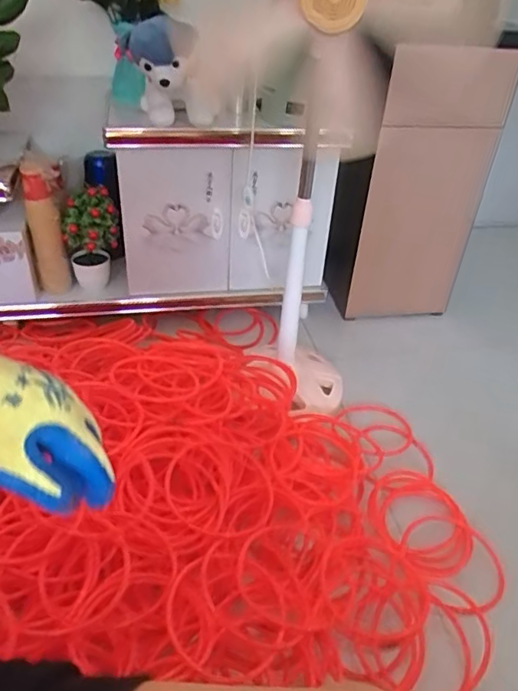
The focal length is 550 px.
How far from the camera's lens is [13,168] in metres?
1.199

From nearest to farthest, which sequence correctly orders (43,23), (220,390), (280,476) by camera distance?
(280,476) < (220,390) < (43,23)

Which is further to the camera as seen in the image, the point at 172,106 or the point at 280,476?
the point at 172,106

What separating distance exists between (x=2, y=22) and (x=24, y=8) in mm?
52

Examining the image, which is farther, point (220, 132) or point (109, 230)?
point (109, 230)

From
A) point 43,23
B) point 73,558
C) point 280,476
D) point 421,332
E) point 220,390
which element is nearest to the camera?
point 73,558

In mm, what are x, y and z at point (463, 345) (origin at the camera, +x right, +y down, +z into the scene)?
(561, -1, 1493)

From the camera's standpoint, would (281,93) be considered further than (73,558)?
Yes

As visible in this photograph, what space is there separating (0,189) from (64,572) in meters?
0.795

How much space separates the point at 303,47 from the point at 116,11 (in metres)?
0.568

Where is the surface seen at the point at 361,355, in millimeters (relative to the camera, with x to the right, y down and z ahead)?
(290, 27, 1544)

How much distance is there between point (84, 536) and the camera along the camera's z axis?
29.08 inches

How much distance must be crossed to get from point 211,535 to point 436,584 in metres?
0.380

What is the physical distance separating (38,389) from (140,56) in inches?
35.46

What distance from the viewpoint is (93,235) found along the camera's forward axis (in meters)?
1.252

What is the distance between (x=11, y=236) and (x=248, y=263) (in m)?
0.541

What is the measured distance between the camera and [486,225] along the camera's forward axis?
7.223 ft

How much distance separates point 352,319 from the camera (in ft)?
4.954

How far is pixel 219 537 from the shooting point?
803 millimetres

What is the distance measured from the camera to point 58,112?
1258mm

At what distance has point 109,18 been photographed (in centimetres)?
117.5

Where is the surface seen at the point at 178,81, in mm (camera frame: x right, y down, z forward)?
(-153, -499, 1030)

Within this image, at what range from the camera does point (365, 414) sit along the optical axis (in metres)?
1.208
